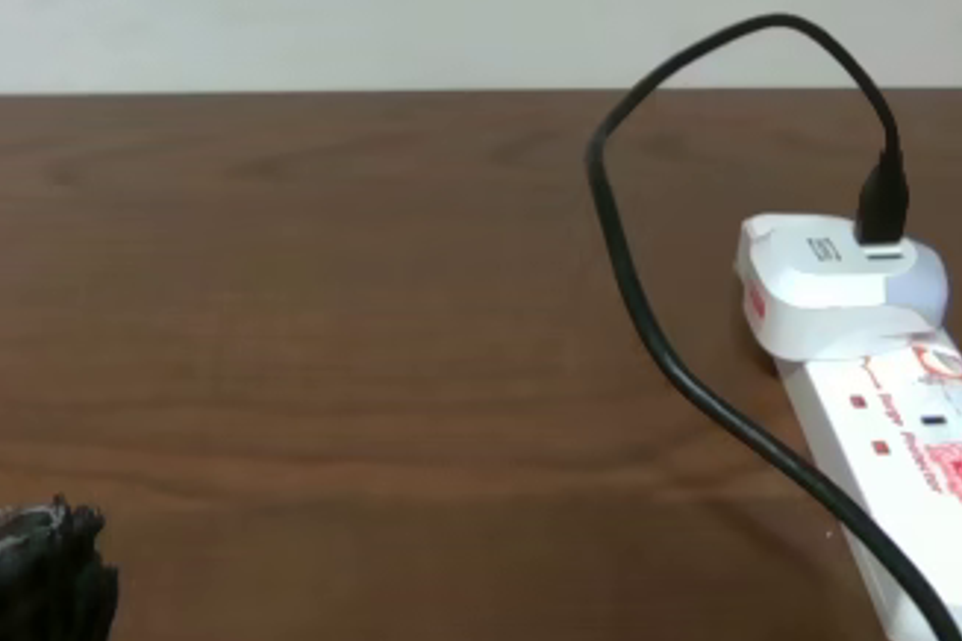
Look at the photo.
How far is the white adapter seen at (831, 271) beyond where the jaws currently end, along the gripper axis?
23.4 cm.
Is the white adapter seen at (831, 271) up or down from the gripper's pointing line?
Down.
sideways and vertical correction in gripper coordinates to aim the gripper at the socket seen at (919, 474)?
Right: 11.2 cm; down: 11.6 cm.
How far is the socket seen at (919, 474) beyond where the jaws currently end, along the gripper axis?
16.5 cm.
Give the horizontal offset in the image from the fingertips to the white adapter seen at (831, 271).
Right: 9.9 cm.
